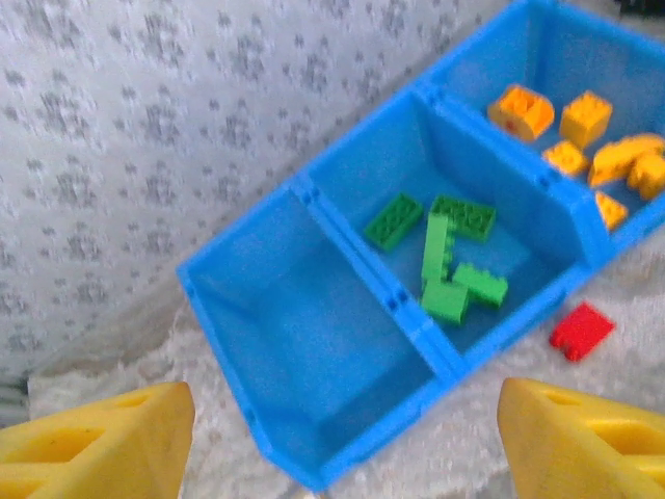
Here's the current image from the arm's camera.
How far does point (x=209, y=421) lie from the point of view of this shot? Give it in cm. roughly 44.9 cm
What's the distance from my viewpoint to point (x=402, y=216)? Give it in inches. roughly 17.7 in
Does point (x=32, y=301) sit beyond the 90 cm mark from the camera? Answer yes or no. no
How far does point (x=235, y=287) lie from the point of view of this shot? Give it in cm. roughly 46.0 cm
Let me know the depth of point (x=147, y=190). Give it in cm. roughly 47.9 cm
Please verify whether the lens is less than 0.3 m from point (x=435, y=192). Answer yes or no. no
